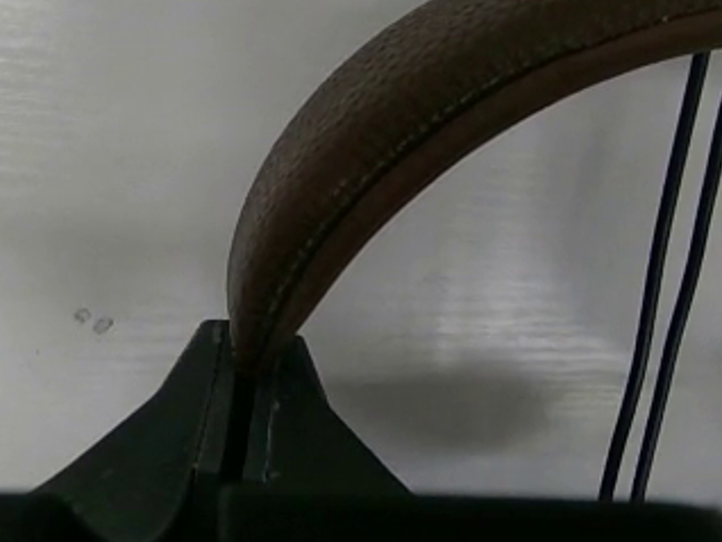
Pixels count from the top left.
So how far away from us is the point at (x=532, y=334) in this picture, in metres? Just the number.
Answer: 0.22
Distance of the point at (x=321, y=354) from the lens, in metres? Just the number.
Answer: 0.21
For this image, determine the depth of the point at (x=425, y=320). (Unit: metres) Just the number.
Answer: 0.22
